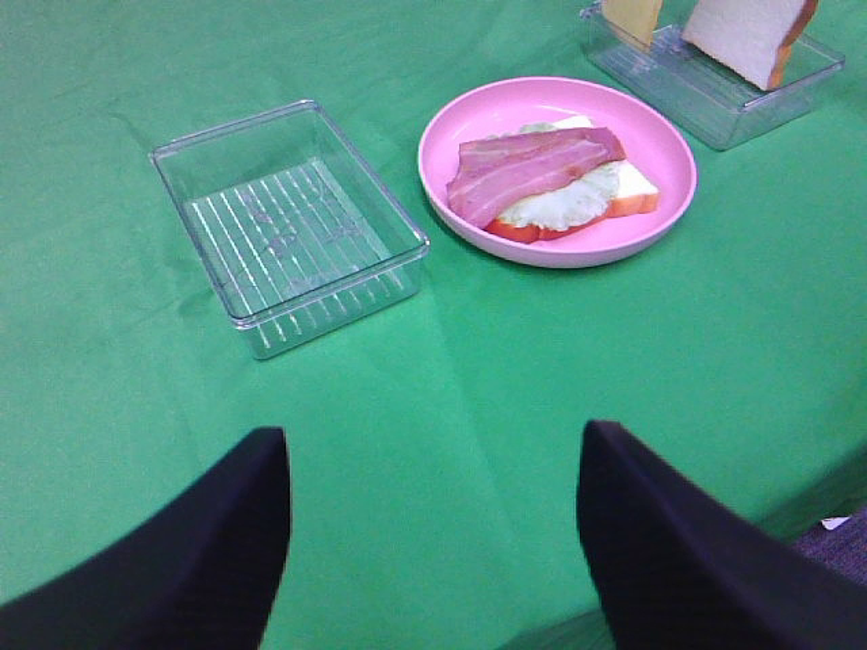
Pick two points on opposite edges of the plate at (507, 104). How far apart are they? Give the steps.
Physical span ≈ 20.7 cm
Opposite edges: (419, 172), (696, 172)
Apparent span = 696 - 419 = 277 px
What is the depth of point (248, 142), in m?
0.522
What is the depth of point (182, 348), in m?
0.436
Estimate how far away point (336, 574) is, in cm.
34.4
